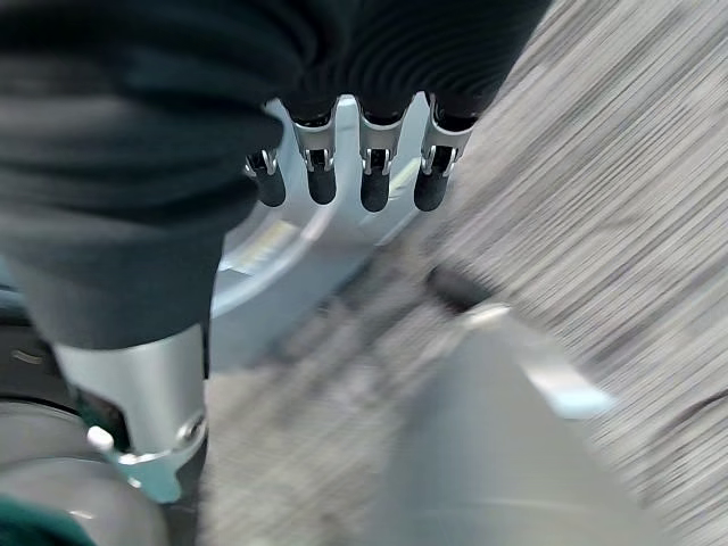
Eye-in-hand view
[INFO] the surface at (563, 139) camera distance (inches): 21.4
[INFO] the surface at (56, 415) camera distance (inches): 11.6
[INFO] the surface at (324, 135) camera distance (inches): 5.3
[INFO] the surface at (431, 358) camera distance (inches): 21.7
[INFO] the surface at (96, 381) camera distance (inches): 2.5
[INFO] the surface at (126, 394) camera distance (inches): 2.6
